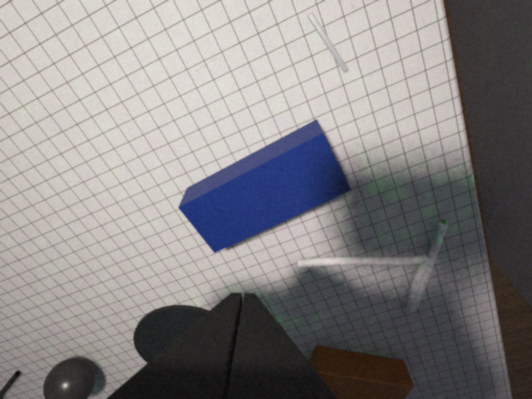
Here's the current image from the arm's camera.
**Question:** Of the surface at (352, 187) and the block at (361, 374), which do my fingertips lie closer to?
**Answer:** the surface at (352, 187)

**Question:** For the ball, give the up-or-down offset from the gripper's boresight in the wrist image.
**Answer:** down: 7.1 inches

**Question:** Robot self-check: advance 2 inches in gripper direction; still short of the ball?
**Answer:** yes

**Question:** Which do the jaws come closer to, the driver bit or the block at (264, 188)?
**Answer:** the block

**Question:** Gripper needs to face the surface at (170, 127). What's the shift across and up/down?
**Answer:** left: 2.1 inches, up: 1.0 inches

